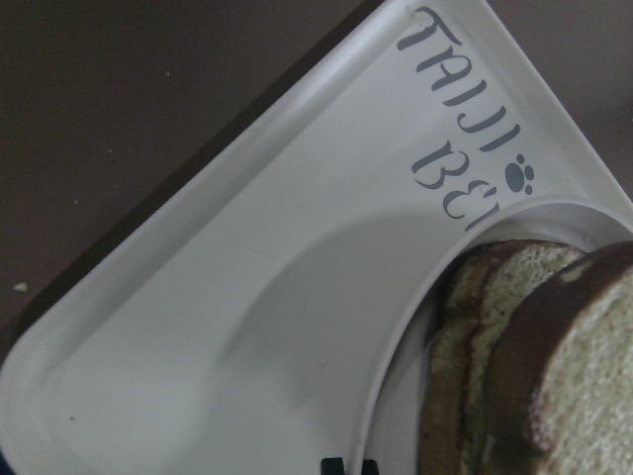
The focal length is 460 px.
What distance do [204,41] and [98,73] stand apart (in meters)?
0.04

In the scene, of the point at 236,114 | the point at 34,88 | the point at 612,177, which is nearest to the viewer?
the point at 34,88

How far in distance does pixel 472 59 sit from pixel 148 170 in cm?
16.3

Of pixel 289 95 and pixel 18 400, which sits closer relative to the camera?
pixel 18 400

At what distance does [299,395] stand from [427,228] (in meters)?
0.09

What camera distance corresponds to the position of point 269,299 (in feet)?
0.60

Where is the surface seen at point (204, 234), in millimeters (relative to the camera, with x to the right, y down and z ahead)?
(-43, -2, 175)

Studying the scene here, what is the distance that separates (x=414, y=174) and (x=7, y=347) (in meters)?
0.17

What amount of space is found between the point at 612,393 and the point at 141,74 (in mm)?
194

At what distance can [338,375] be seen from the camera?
0.628 feet

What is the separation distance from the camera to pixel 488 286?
0.17 metres

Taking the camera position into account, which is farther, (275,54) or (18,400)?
(275,54)

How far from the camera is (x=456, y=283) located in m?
0.18

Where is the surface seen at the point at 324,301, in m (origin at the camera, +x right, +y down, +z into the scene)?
(0.003, 0.025, 0.191)

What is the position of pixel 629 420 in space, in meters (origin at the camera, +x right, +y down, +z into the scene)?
(0.099, 0.057, 0.145)

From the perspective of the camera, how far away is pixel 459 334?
0.17 meters

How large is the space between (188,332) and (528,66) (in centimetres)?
20.5

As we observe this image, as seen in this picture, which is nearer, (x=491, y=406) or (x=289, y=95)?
(x=491, y=406)

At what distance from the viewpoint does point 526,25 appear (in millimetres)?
244

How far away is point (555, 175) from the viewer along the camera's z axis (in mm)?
243

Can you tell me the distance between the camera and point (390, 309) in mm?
202

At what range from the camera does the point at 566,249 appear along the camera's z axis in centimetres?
18.5

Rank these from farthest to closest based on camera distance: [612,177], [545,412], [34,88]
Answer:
[612,177] > [34,88] > [545,412]
